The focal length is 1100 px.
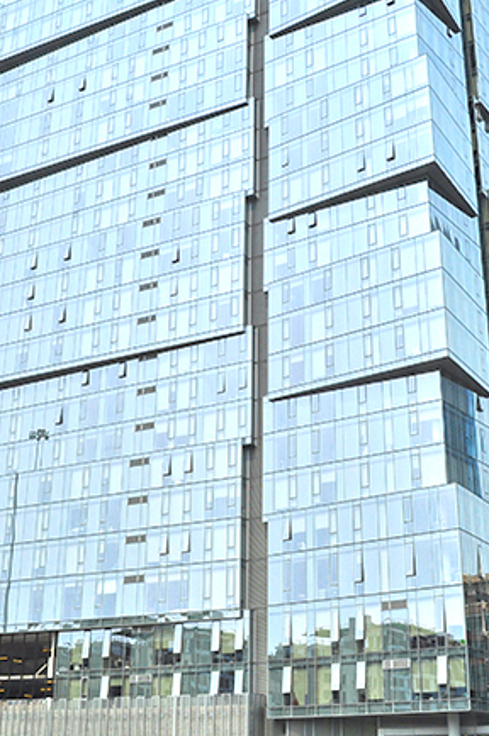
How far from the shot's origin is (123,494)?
253 feet

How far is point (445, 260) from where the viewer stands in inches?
2658

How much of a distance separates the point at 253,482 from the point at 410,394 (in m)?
13.0

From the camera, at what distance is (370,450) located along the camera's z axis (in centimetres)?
6726

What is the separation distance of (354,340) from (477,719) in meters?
24.2

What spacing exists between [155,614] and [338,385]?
1944 cm

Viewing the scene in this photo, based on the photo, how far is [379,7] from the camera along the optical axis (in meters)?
75.7

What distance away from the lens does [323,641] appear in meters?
66.1

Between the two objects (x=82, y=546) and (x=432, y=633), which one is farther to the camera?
(x=82, y=546)

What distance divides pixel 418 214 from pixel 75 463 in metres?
30.8

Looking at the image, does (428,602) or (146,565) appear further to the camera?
(146,565)

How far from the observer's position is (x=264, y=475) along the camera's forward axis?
7125cm

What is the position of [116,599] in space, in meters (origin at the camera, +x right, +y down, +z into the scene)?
(-8.67, 15.68, 74.91)

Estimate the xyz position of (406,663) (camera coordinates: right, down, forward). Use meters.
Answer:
(9.18, 16.76, 62.36)

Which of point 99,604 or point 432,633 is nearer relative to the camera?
point 432,633

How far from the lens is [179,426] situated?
76289 millimetres

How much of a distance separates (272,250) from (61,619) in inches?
1164

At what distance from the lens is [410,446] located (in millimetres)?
65582

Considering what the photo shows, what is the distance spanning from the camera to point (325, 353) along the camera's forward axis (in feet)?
233

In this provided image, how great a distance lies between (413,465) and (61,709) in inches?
1130

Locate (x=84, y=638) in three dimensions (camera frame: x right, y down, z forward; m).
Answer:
(-10.94, 18.48, 75.65)
